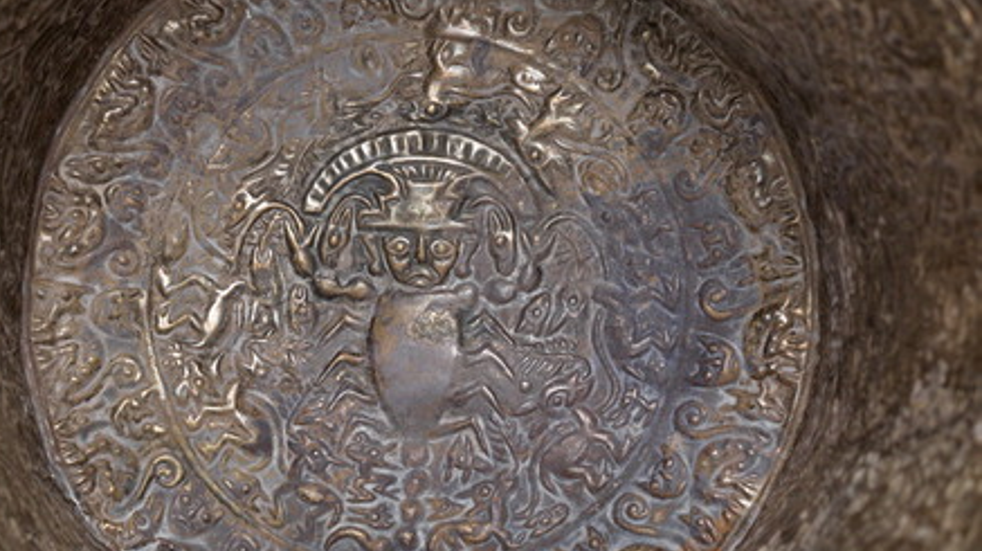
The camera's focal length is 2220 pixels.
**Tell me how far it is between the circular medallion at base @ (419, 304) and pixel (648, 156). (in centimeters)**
The estimated distance from pixel (648, 156) to the circular medallion at base @ (419, 304) is 3.3 cm.

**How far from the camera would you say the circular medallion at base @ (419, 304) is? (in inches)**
Relative to the camera, the circular medallion at base @ (419, 304) sits at a depth of 10.7 in.

